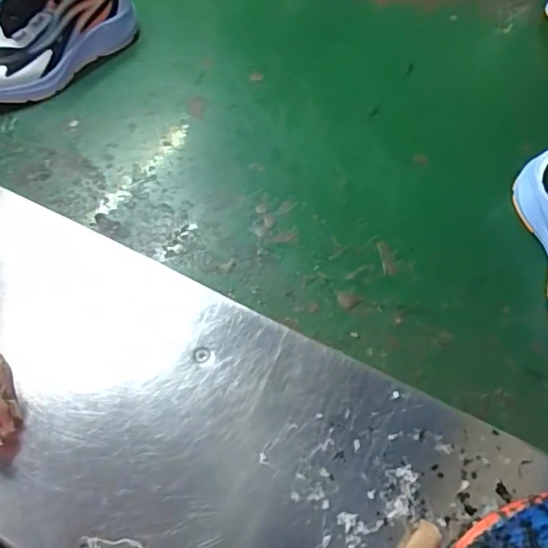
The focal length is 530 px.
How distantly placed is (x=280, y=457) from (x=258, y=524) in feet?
0.155

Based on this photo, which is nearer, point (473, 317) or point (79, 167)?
point (473, 317)

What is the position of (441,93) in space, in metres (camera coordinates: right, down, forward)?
(0.203, -0.219, 0.649)

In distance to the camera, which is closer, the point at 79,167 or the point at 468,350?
the point at 468,350

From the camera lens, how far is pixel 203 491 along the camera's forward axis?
38.3cm

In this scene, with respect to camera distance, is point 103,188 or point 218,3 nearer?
point 103,188

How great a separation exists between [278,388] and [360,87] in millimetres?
394

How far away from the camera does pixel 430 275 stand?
0.520m

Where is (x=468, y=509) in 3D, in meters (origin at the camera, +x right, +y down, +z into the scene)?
(0.136, 0.166, 0.390)

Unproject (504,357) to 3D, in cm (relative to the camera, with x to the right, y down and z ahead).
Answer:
(20.2, 7.3, 48.2)

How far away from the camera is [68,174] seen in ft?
1.816

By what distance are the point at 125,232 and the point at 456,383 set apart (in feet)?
1.096

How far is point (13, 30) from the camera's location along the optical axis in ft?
1.869

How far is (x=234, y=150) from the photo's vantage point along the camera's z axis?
58.5 centimetres

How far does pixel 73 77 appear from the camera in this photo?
0.622 metres

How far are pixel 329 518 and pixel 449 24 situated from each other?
642mm

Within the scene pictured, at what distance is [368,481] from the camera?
0.393m

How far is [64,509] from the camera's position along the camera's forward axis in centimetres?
37.1

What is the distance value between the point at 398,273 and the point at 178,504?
0.283 meters

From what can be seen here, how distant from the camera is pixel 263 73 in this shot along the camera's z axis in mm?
653

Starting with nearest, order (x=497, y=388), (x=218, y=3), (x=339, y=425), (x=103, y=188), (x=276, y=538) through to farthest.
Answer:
1. (x=276, y=538)
2. (x=339, y=425)
3. (x=497, y=388)
4. (x=103, y=188)
5. (x=218, y=3)

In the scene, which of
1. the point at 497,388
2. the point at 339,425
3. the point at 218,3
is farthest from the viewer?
the point at 218,3

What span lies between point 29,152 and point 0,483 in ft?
1.142
